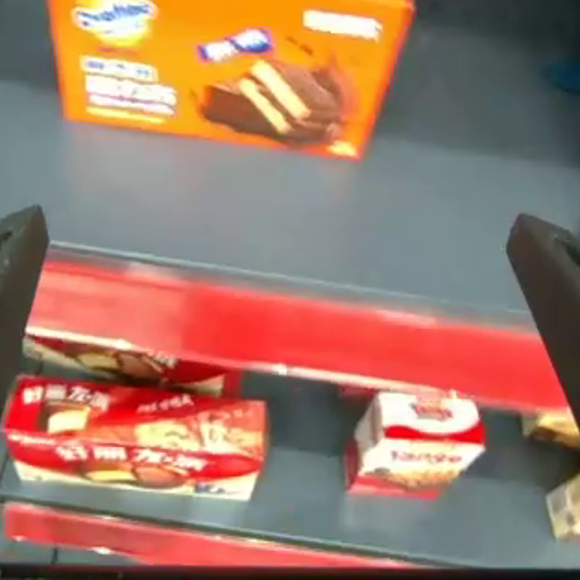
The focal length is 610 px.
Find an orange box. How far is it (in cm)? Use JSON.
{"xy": [228, 43], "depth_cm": 31.5}
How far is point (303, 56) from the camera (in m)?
0.320
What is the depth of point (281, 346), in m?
0.305
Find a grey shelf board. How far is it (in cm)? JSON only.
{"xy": [483, 527], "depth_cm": 66.8}
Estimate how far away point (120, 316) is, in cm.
30.3
